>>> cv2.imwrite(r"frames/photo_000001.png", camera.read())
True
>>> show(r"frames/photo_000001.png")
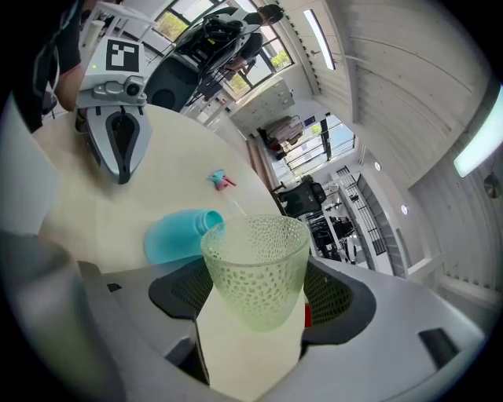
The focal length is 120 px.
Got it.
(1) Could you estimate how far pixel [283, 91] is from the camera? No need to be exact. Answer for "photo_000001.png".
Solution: Approximately 8ft
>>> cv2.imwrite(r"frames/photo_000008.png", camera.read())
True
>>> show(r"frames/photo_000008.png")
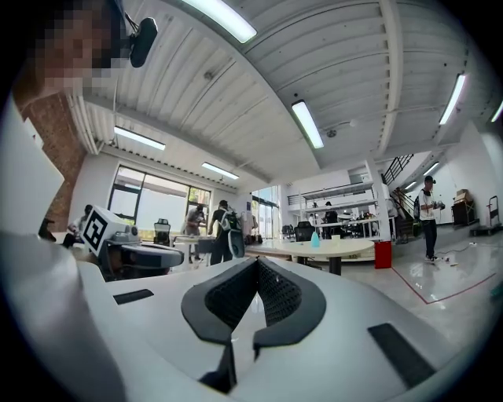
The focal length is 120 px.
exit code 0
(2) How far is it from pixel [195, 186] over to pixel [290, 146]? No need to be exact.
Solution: Approximately 13ft
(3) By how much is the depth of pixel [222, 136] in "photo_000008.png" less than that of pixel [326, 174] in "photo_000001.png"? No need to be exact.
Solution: 13ft
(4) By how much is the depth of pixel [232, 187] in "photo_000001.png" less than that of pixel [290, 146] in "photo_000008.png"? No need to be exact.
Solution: 8ft
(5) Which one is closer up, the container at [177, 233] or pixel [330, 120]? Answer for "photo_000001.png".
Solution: The container at [177, 233]
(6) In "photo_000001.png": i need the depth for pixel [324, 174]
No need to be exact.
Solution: Approximately 21ft
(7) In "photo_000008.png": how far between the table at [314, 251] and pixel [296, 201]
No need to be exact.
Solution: Approximately 19ft
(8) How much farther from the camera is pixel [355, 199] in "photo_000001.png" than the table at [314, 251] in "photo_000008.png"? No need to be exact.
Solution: 3ft
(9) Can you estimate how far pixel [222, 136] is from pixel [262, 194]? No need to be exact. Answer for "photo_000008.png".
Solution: Approximately 13ft
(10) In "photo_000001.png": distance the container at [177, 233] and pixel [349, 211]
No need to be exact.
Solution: Approximately 8ft
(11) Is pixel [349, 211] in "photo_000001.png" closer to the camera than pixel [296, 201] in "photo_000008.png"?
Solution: Yes
